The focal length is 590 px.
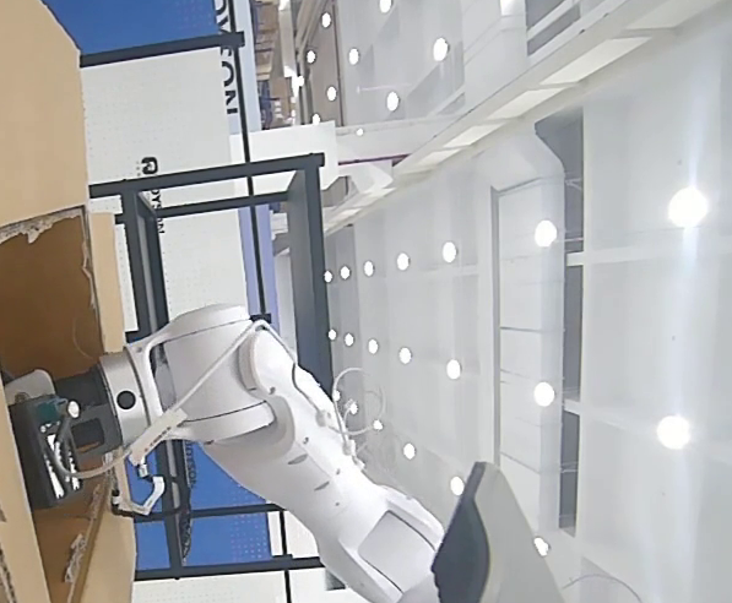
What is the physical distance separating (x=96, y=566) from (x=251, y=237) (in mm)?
3042

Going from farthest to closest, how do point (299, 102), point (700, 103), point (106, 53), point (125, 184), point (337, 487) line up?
point (299, 102) > point (700, 103) > point (106, 53) > point (125, 184) > point (337, 487)

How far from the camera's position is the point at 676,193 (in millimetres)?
4984

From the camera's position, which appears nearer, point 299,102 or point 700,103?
point 700,103

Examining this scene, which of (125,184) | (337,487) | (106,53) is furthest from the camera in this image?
(106,53)

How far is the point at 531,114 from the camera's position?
18.609 ft

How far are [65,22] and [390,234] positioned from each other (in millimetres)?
4817

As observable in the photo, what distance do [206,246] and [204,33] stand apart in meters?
1.05

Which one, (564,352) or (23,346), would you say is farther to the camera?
(564,352)

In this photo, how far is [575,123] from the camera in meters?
5.67

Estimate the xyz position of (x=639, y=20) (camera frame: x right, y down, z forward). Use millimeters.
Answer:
(1711, -1777, 4793)

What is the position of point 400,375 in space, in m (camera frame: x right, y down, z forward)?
(0.409, 0.854, 7.228)

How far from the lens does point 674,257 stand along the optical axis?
495.0 cm

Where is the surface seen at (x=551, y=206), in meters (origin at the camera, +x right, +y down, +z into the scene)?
(1.471, -0.737, 5.733)

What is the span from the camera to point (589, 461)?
5.35 metres

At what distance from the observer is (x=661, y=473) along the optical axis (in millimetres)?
4873

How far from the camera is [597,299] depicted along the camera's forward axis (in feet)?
17.72

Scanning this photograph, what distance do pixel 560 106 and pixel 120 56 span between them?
3602 millimetres

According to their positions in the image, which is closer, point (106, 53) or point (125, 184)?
point (125, 184)

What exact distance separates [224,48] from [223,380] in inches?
125.48

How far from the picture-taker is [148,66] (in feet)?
10.37

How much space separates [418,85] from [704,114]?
2.59m

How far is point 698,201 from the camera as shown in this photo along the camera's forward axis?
15.942ft
